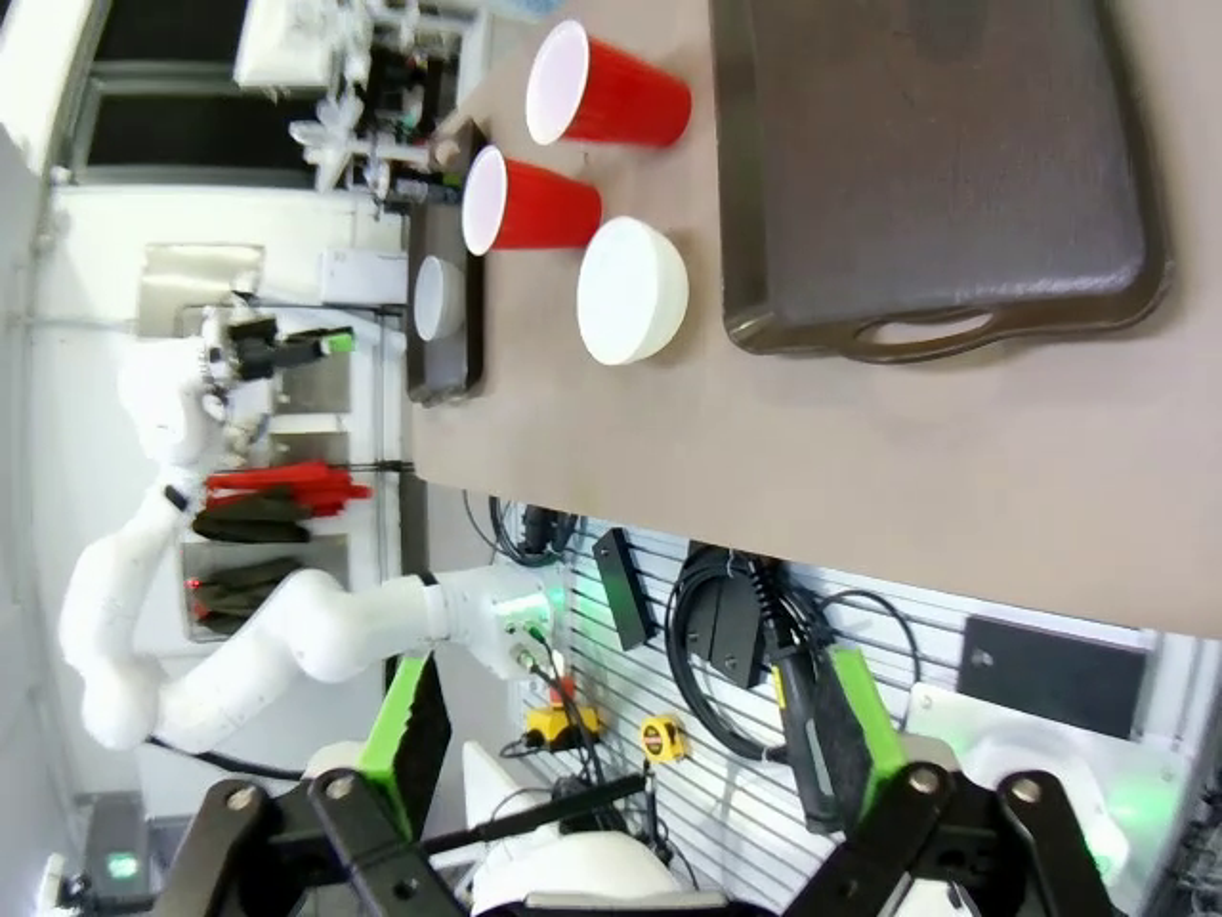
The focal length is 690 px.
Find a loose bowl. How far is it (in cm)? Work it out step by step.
Pixel: (632, 287)
Edge pixels: (632, 218), (632, 362)
Span in pixels = 362 - 218 = 144 px
True span ≈ 10.7 cm
Distance from the camera = focal length * true span / span in pixels = 690 * 10.7 / 144 = 51.3 cm
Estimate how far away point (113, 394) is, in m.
3.242
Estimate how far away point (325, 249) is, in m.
3.633
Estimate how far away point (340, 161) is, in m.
2.611
